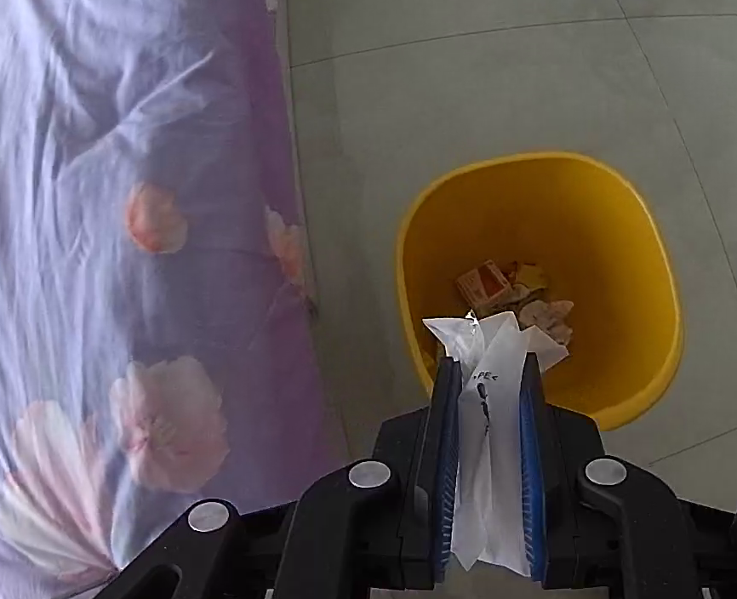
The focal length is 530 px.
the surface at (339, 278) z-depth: 780 mm
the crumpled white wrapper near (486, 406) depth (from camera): 110 mm
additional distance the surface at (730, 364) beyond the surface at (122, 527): 400 mm
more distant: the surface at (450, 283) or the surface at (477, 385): the surface at (450, 283)
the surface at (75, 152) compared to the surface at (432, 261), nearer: the surface at (75, 152)
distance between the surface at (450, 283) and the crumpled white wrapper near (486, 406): 481 mm
